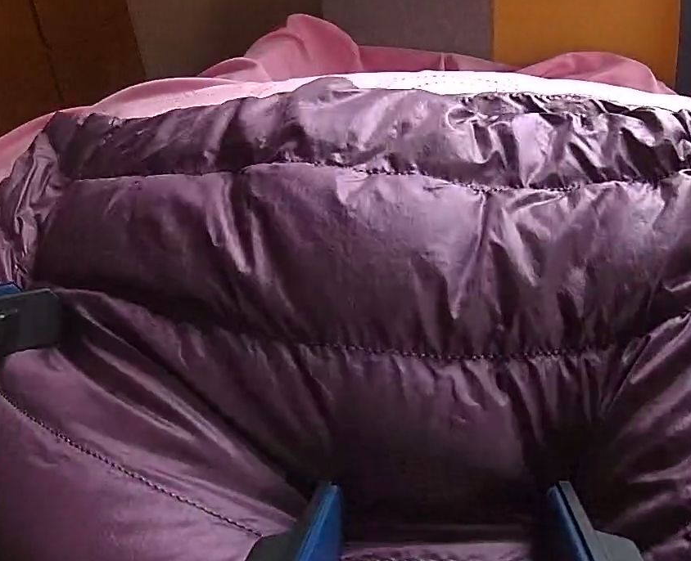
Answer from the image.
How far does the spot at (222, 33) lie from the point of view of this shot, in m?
1.344 meters

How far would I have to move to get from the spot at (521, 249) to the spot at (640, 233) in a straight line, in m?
0.035 meters

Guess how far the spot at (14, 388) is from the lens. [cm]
14.0 centimeters

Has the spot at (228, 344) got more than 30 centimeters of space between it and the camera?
no

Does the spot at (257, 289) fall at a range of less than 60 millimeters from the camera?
no

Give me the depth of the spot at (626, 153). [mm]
139 millimeters

